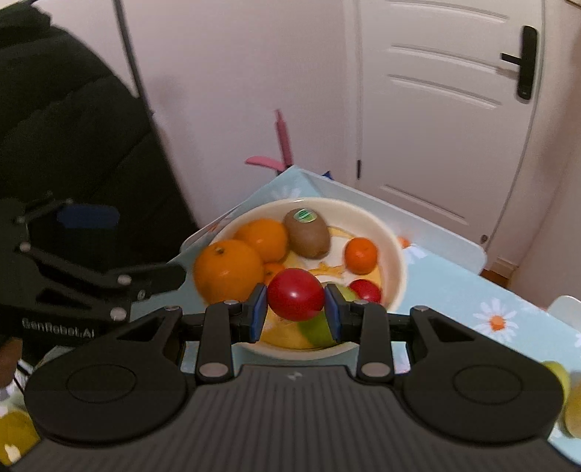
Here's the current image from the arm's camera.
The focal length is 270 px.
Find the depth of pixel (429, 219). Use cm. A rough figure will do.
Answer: ~125 cm
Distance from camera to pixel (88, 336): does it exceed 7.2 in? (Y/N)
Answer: N
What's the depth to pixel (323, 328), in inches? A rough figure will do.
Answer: ~8 in
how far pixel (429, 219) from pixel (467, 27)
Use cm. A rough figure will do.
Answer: ~92 cm
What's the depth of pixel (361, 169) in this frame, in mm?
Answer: ~1392 mm
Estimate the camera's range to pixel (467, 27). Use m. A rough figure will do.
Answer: ~0.61 m
